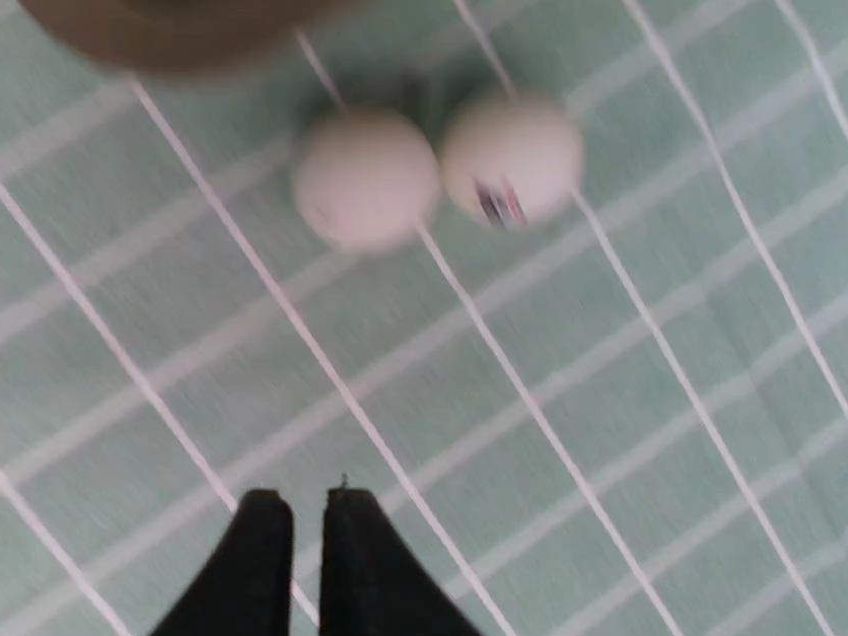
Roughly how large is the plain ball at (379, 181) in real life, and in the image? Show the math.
True size ≈ 4.3 cm
Edges: (293, 181), (439, 181)
Size in the image = 439 − 293 = 146 px
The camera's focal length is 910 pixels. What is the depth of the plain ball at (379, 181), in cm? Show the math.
Depth = focal length × true size / size in the image = 910 × 4.3 / 146 = 26.8 cm
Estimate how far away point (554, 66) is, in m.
0.29
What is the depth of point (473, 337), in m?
0.29
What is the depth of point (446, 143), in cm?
27.9
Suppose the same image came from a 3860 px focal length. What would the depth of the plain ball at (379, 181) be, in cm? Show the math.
Depth = focal length × true size / size in the image = 3860 × 4.3 / 146 = 113.7 cm
